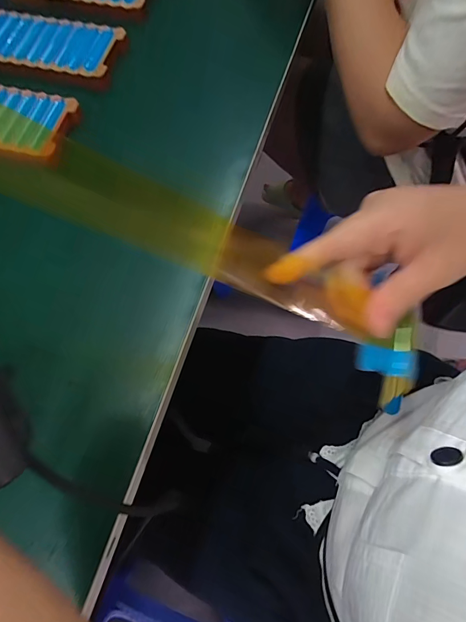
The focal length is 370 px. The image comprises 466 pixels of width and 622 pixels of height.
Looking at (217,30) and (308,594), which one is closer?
(308,594)

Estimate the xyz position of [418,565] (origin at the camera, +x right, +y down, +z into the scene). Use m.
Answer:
(0.087, 0.120, 0.168)

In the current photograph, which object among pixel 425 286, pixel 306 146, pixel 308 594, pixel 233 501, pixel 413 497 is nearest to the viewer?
pixel 413 497

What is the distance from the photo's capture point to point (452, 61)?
0.33 meters

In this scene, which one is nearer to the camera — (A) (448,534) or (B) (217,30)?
(A) (448,534)

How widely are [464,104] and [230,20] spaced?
0.29 meters

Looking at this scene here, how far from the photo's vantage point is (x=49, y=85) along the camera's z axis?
15.67 inches

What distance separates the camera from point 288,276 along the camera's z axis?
231 millimetres

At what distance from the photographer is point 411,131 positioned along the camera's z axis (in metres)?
0.38

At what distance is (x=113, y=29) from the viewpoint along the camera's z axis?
1.348 ft

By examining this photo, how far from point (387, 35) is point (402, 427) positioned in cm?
36.7

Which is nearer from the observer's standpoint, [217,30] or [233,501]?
[233,501]

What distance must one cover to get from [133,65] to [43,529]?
18.59 inches

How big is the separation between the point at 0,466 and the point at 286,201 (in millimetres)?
1050

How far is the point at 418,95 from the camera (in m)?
0.35

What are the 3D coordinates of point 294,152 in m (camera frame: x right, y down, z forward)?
(0.104, -0.268, 0.661)

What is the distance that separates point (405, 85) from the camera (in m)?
0.36

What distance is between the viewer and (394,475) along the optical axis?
8.34 inches

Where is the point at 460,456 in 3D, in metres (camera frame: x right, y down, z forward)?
(0.118, 0.076, 0.192)

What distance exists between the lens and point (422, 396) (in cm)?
30.5

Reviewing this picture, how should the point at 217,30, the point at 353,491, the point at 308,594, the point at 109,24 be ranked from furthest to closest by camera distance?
the point at 217,30
the point at 109,24
the point at 308,594
the point at 353,491

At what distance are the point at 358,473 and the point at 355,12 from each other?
42.3 cm

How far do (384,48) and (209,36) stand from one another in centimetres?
20.9
